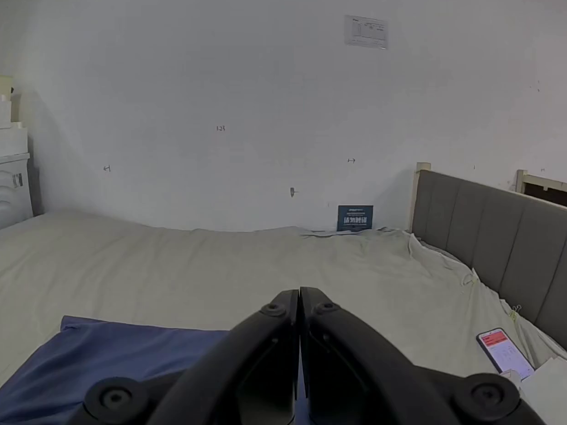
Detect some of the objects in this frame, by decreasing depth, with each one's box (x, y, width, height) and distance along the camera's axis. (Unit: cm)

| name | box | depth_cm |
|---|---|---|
| dark blue sign | [337, 205, 36, 26] | 123.5 |
| white paper notice | [345, 15, 42, 34] | 110.9 |

